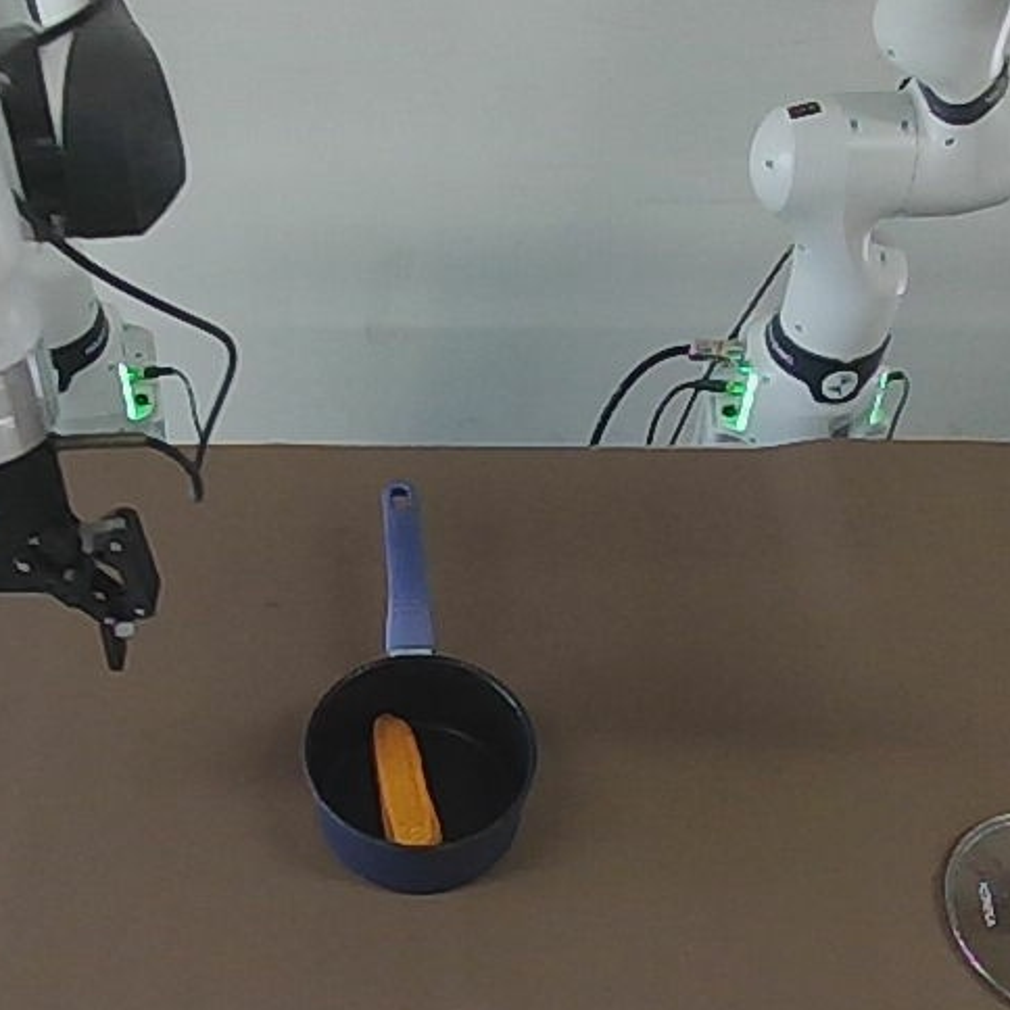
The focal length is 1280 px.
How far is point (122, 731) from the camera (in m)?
1.05
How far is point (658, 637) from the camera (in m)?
1.11
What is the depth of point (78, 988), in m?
0.92
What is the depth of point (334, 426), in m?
2.07
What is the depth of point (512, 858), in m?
0.98
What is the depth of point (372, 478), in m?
1.22
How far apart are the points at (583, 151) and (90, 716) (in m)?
1.08
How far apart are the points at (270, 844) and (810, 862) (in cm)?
41.6
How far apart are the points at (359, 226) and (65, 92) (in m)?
1.24
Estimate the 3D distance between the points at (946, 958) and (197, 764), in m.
0.58
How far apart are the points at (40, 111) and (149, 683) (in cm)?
55.9
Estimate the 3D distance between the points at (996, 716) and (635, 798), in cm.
31.5
